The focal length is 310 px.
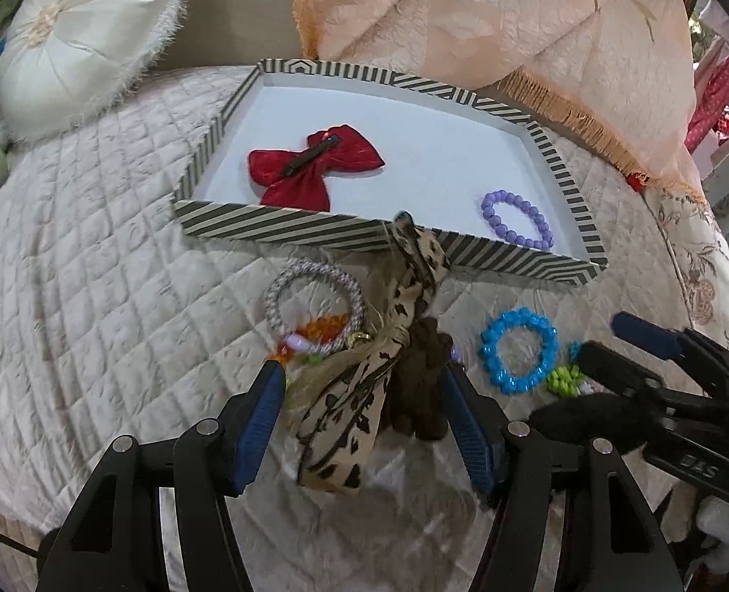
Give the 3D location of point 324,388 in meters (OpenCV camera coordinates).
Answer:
(-0.015, 0.035, 0.112)

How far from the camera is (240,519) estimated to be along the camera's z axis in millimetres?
115

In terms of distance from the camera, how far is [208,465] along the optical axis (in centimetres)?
6.1

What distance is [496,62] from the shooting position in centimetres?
29.1

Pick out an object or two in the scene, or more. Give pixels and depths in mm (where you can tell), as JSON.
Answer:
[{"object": "dark brown scrunchie", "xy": [418, 393], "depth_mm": 125}, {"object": "striped tray", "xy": [276, 226], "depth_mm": 173}, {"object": "grey-white hair ring", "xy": [313, 305]}, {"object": "leopard-print ribbon tie", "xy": [361, 388]}]

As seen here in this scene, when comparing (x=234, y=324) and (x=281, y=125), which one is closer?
(x=234, y=324)

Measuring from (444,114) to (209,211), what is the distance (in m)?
0.29

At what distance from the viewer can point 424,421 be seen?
0.13 metres

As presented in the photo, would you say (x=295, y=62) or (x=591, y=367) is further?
(x=295, y=62)

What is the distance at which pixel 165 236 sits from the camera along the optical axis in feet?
0.59

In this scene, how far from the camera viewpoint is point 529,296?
0.21 metres

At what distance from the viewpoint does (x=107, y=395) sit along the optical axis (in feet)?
0.41

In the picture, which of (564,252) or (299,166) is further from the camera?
(564,252)

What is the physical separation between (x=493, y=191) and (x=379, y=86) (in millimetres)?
173

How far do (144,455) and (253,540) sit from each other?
0.303 ft

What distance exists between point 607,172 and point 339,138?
1.573 feet

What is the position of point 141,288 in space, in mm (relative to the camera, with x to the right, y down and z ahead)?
(-144, -5, 161)

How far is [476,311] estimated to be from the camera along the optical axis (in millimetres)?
197
